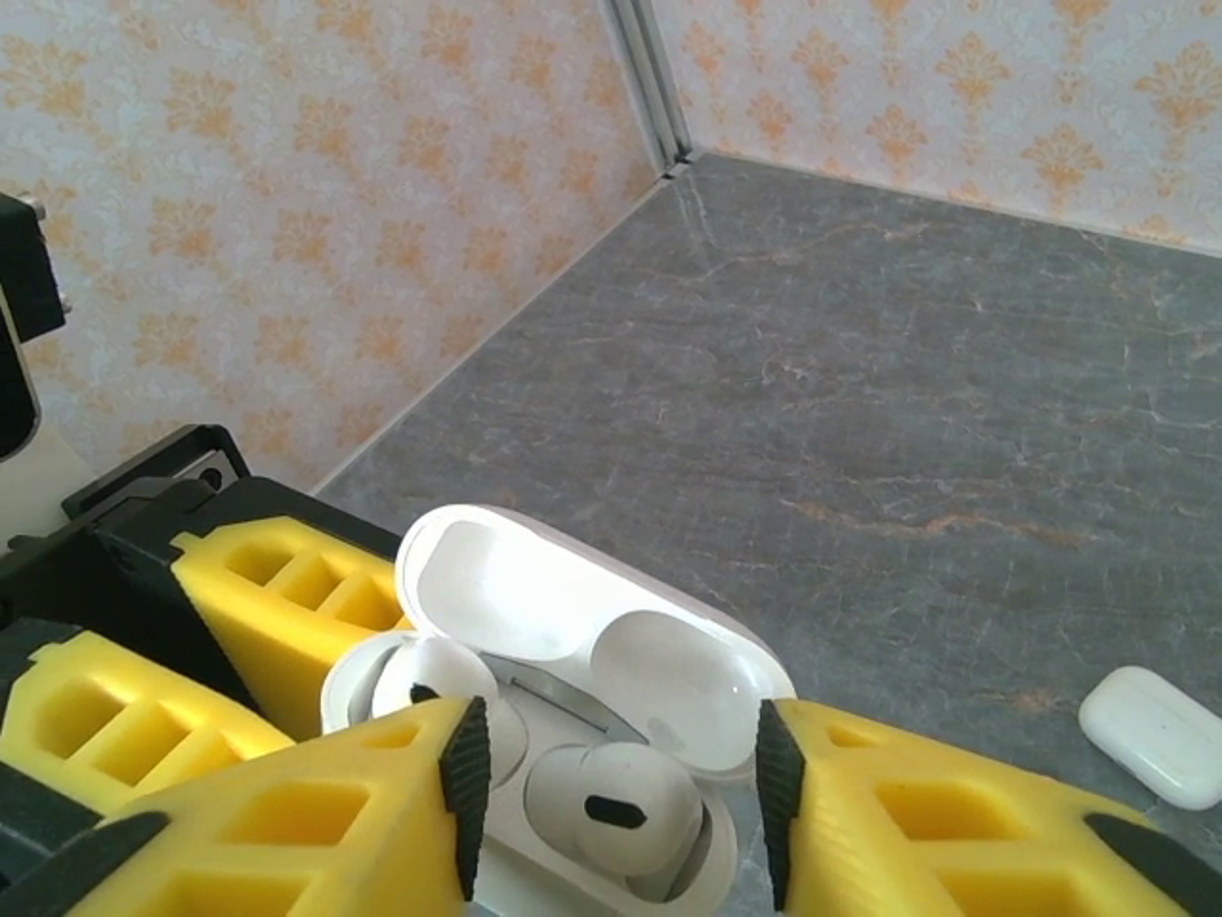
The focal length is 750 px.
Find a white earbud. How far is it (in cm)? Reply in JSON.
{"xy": [617, 807], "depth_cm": 9.0}
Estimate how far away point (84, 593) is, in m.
0.13
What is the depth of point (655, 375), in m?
0.62
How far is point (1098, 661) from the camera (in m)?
0.37
